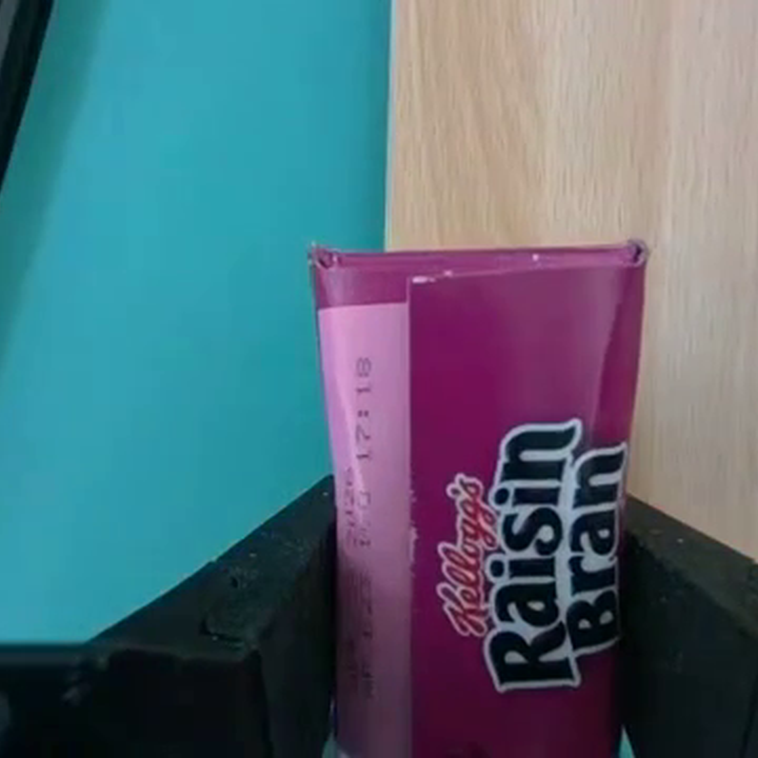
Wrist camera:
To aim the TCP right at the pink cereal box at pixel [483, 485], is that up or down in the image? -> up
